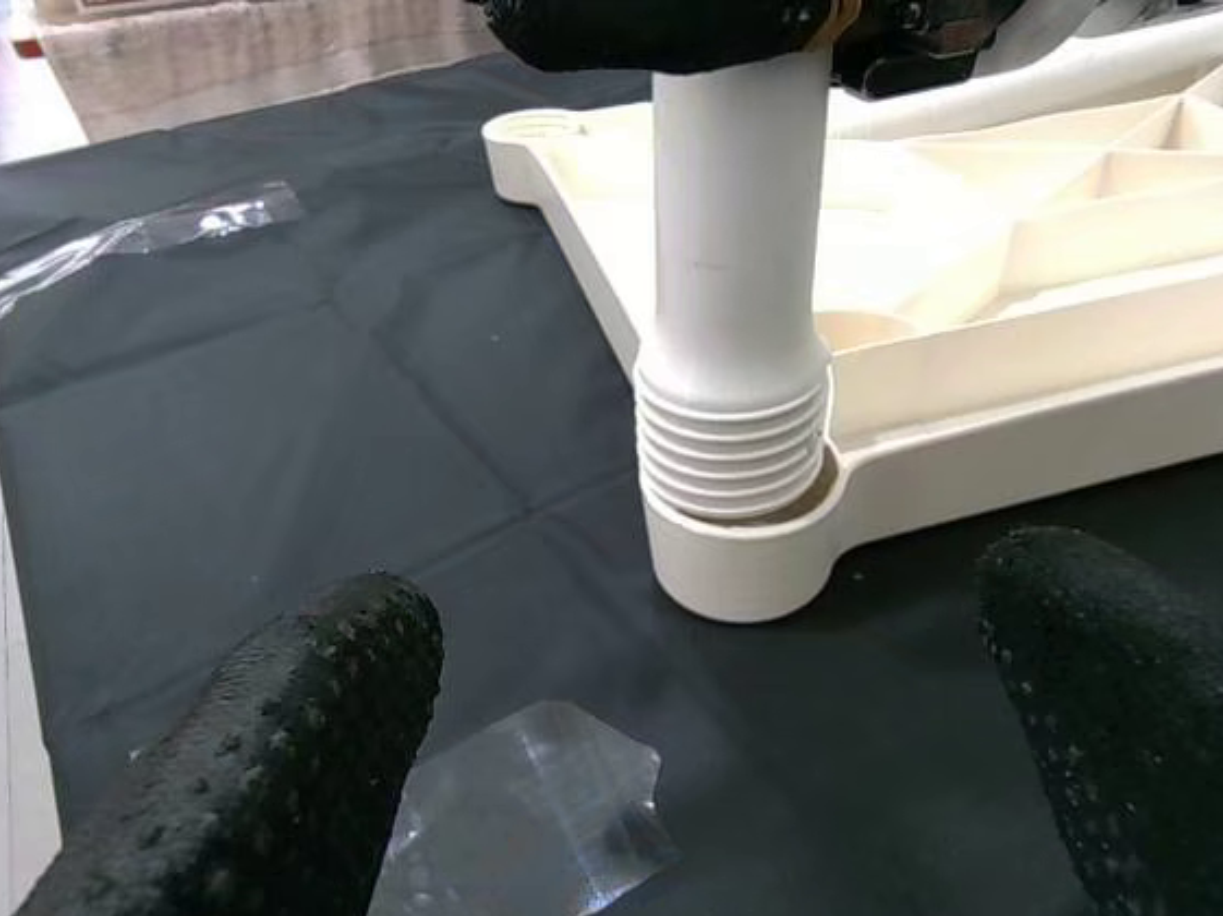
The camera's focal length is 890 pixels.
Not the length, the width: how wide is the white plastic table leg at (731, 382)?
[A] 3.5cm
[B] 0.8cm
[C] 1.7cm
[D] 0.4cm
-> A
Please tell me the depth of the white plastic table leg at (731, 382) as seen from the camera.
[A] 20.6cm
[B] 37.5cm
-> A
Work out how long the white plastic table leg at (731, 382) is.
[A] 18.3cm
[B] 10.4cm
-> B
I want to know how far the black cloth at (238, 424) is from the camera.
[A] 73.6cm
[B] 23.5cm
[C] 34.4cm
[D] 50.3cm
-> C
